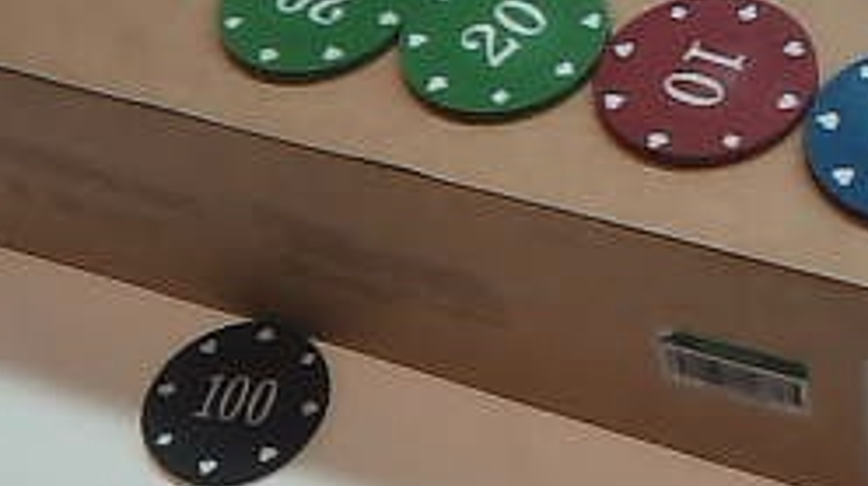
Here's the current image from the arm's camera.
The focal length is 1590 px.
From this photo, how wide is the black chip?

4.0 cm

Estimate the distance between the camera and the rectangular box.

27.1 cm

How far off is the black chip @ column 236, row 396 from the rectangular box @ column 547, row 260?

9.0 cm

